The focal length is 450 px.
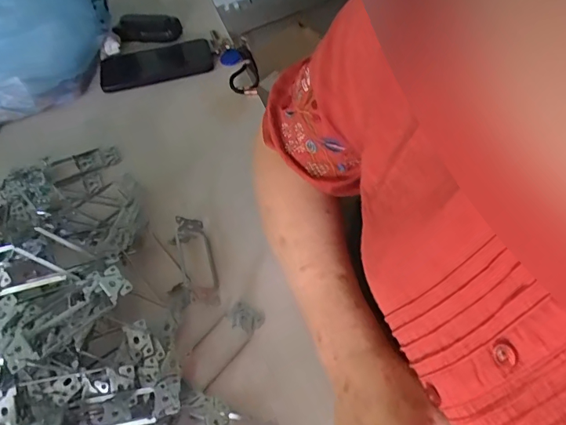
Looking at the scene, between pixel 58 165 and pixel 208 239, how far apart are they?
0.749ft

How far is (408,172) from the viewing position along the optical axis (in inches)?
10.87

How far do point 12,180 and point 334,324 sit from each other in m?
0.440

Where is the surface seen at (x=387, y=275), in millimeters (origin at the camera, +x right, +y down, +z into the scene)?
(67, 41, 289)

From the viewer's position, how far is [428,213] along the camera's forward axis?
26.1 centimetres

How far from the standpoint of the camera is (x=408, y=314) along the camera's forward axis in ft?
0.939

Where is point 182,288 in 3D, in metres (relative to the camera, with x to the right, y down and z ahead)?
(-0.099, 0.075, 0.441)

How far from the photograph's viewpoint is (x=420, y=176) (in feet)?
0.882

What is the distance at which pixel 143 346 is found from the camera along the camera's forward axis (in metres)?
0.391

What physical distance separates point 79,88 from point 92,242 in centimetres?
29.6

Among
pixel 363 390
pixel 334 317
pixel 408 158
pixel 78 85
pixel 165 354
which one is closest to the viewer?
pixel 408 158

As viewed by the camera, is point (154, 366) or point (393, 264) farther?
point (154, 366)

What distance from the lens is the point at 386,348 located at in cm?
33.4

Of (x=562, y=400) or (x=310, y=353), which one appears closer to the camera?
(x=562, y=400)

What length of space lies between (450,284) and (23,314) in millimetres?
349

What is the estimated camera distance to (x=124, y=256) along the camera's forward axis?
0.460 metres

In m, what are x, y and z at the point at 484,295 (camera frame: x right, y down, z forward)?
(0.112, 0.046, 0.251)

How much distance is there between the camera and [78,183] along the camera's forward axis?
1.784ft

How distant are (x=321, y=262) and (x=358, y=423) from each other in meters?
0.124

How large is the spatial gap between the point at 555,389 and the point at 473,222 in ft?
0.300

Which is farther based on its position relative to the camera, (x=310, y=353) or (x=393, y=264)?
(x=310, y=353)

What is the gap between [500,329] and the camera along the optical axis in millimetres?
247

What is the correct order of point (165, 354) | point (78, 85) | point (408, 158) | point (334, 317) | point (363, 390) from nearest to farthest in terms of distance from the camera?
point (408, 158) → point (363, 390) → point (334, 317) → point (165, 354) → point (78, 85)
